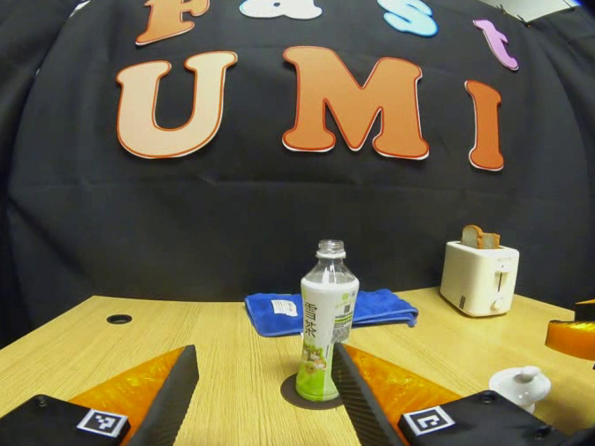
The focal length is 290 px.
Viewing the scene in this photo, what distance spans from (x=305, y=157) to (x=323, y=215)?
15.3 centimetres

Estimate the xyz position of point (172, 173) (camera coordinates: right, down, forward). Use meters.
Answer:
(-0.278, -0.130, 0.584)

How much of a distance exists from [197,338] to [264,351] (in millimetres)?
126

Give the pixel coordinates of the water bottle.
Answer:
[328, 321]

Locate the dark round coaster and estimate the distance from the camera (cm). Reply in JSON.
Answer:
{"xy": [290, 396], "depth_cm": 28.6}

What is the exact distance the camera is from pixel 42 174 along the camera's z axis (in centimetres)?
49.1

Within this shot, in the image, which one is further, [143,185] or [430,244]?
[430,244]

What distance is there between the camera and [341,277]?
0.899 ft

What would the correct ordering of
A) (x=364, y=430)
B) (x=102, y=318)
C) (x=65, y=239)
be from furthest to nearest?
(x=65, y=239) > (x=102, y=318) > (x=364, y=430)

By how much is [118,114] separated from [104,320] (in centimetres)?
55.6

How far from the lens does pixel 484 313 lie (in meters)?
0.489

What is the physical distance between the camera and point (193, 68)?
1.891 ft

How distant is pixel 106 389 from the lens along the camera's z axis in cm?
7.7

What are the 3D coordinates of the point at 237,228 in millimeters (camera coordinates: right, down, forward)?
(-133, 13, 618)

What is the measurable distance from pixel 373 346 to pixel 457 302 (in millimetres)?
289

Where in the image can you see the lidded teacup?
(520, 387)

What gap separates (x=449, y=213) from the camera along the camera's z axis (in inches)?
27.07

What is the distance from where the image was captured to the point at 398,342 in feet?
1.428

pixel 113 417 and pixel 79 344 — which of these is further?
pixel 79 344

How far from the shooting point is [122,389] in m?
0.081
